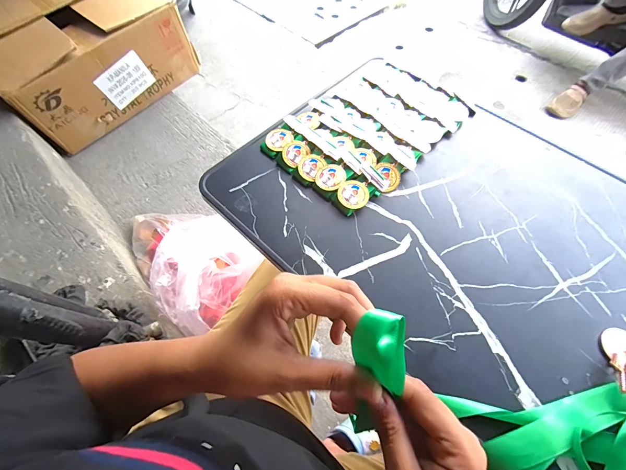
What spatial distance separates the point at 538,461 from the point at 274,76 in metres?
1.89

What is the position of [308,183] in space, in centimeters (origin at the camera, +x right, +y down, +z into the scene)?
(-0.6, -6.7, 40.3)

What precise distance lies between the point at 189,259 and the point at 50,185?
17.27 inches

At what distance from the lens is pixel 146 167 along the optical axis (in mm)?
1025

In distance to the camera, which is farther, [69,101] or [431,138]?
[69,101]

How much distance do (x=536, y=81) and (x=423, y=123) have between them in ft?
6.11

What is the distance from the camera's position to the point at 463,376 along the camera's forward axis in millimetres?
298

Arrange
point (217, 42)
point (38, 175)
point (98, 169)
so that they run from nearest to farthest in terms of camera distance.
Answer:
1. point (38, 175)
2. point (98, 169)
3. point (217, 42)

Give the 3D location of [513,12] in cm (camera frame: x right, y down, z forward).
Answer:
(120.3, -132.9, 186.4)

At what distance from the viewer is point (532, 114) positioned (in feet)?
5.30

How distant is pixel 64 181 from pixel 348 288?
0.90 meters

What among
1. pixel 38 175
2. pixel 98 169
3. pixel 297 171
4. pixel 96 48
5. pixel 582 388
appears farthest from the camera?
pixel 98 169

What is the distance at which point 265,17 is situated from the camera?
77.59 inches

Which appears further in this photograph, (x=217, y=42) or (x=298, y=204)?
(x=217, y=42)

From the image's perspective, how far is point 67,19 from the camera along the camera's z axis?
0.99m

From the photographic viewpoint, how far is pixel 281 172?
1.363 ft

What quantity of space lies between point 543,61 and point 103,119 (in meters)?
2.31

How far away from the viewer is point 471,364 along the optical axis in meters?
0.30

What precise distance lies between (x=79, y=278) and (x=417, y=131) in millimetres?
743

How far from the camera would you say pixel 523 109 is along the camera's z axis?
64.27 inches

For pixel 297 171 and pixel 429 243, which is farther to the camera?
pixel 297 171

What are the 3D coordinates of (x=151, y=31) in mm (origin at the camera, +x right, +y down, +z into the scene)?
(-506, -638, 978)

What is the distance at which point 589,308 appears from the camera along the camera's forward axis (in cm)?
32.8
